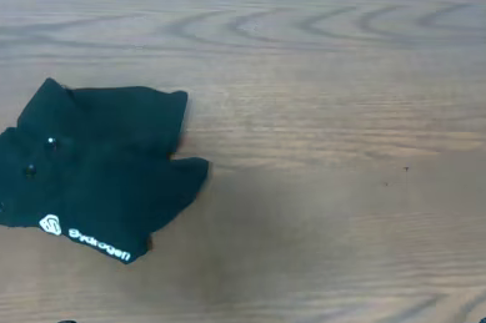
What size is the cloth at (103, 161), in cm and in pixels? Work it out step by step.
Actual size ≈ 21.1 cm
Edge pixels: (4, 132), (198, 190)
Size in the image = √((198 - 4)² + (190 - 132)²) = 202 px
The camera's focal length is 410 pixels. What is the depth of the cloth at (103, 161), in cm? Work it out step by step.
Distance from the camera = focal length · actual size / size in the image = 410 · 21.1 / 202 = 42.8 cm
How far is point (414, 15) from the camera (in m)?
0.65
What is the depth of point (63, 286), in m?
0.42
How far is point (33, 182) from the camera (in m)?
0.40
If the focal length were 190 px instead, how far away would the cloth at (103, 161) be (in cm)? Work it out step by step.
Distance from the camera = focal length · actual size / size in the image = 190 · 21.1 / 202 = 19.8 cm
